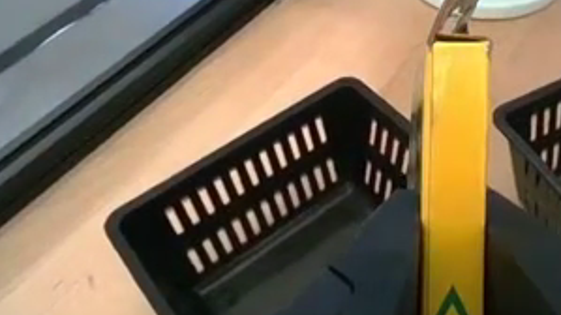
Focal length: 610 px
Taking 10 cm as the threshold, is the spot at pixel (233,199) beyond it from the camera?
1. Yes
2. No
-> 1.
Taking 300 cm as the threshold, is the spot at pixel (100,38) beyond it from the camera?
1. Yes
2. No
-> 2.
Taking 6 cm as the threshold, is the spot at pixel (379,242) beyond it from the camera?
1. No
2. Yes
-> 2.
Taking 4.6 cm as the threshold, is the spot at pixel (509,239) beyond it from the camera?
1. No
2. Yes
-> 2.
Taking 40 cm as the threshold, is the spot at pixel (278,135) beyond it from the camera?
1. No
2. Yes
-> 1.
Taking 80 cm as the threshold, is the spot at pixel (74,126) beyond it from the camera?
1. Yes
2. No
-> 2.
